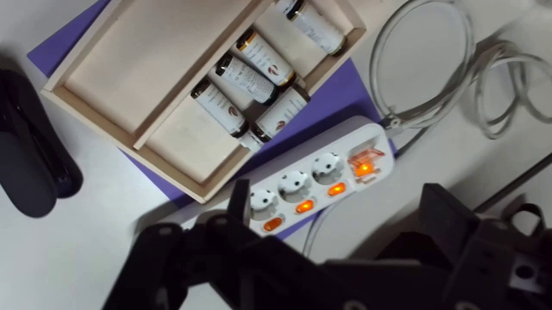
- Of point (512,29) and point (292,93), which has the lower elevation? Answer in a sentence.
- The one that's lower is point (512,29).
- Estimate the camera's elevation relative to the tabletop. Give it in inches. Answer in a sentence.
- The camera is 13.2 in above the tabletop.
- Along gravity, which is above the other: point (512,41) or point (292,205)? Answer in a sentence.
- Of point (512,41) and point (292,205), point (292,205) is higher.
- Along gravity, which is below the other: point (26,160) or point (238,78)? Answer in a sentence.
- The one that's lower is point (238,78).
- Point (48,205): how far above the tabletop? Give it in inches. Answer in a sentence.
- Measured up from the tabletop, point (48,205) is at 2.1 in.
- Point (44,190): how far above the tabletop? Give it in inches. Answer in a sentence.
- Relative to the tabletop, the height of point (44,190) is 2.0 in.
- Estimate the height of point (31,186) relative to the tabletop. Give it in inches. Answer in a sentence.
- Measured up from the tabletop, point (31,186) is at 2.1 in.
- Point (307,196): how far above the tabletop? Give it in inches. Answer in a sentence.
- Point (307,196) is 1.5 in above the tabletop.
